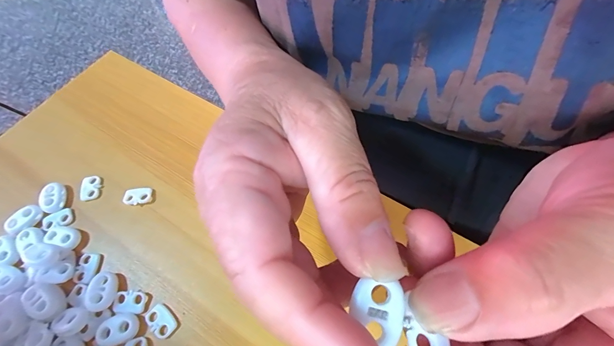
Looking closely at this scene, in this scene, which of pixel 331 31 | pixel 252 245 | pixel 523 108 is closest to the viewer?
pixel 252 245

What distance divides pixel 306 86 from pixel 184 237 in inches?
5.43

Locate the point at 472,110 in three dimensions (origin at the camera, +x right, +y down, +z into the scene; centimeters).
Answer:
(7.7, -2.9, 14.4)

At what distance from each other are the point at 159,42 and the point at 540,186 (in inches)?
49.78

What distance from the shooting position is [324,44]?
16.8cm

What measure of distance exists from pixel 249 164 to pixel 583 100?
13.4cm

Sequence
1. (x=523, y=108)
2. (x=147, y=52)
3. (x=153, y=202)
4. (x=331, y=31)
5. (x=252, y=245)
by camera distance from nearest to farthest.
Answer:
(x=252, y=245)
(x=523, y=108)
(x=331, y=31)
(x=153, y=202)
(x=147, y=52)

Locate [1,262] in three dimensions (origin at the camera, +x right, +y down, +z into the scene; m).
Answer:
(-0.190, 0.056, 0.191)

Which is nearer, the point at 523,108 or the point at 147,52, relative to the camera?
the point at 523,108

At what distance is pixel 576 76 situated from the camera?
12.2 centimetres

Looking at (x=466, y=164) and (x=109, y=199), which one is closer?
(x=466, y=164)

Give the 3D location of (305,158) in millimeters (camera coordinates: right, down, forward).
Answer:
(-1, -5, 103)

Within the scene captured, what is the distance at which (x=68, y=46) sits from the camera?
1.15 m

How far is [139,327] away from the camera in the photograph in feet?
0.57

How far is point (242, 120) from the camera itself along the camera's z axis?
0.342 ft

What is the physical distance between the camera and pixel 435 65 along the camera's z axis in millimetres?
154

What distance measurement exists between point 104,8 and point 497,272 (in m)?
1.58

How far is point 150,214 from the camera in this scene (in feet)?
0.69

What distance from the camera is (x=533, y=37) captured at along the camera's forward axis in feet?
0.43

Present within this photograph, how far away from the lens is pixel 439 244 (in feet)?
0.31

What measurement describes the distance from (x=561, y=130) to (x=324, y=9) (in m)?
0.12

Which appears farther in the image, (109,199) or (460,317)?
(109,199)

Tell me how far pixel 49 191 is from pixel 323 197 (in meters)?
0.22
